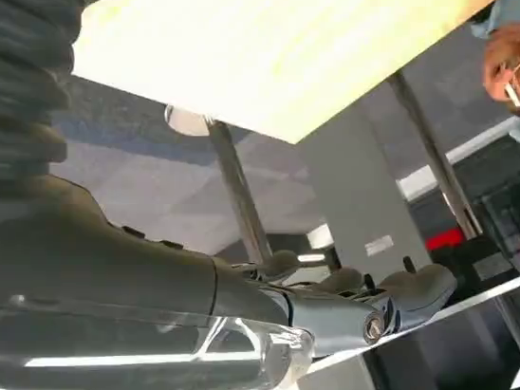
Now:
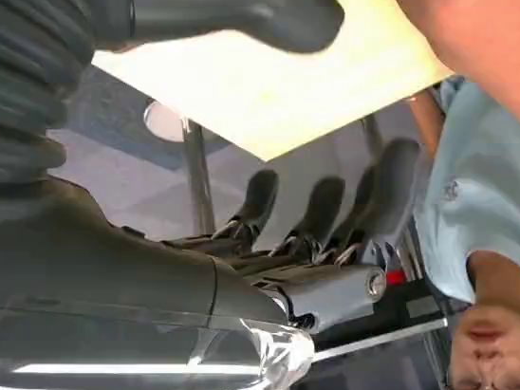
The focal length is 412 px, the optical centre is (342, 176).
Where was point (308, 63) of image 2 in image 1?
[322, 16]
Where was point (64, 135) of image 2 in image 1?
[92, 151]
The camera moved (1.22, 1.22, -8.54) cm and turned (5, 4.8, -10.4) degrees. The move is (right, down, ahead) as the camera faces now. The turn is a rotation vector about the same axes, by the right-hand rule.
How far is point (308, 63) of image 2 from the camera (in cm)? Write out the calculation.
Match in image 1: (322, 16)
Lens distortion: small
Without the rotation = (322, 16) rotated by (-5, -4.8, 10.4) degrees = (314, 51)
Shift in y = 51 − 63 = -12 px
Pixels from centre = 51 − 176 = -125 px
Depth = (focal length × move down − pixels from centre × move ahead) ÷ shift = (412 × 1.22 − (-125) × (-8.54)) ÷ (-12) = (502.64 − 1067.5) ÷ (-12) = -564.86 ÷ (-12) = 47.1 cm
